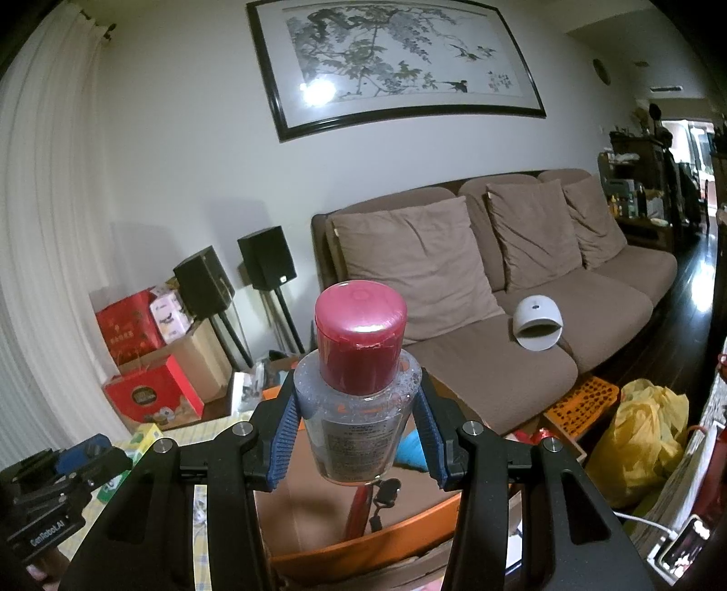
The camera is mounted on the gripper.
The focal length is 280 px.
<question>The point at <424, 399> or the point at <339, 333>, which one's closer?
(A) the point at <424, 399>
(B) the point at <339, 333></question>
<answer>(B)</answer>
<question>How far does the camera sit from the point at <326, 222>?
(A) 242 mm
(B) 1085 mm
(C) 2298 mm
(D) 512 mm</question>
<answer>(B)</answer>
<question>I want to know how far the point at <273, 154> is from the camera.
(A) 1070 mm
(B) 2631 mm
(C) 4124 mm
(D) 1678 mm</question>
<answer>(A)</answer>
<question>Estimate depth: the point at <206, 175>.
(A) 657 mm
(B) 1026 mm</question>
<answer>(B)</answer>
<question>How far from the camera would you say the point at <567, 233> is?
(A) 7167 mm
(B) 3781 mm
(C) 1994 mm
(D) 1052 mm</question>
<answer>(D)</answer>
